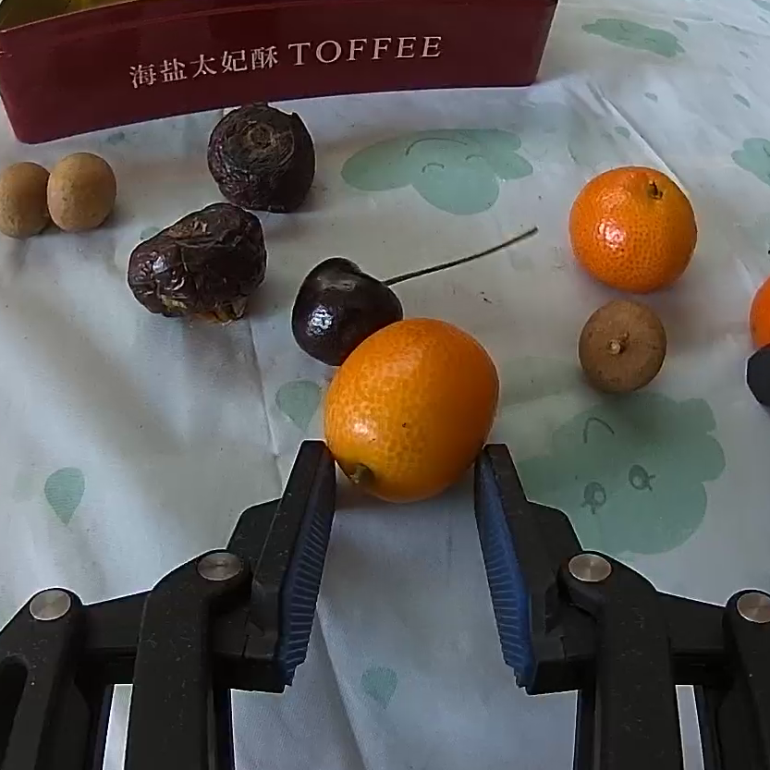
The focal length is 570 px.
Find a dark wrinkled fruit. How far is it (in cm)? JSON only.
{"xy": [205, 262], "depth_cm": 12.8}
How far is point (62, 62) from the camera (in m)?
0.17
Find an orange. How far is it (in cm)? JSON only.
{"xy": [410, 404], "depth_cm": 10.7}
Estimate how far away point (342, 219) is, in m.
0.18
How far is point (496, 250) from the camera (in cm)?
17.7
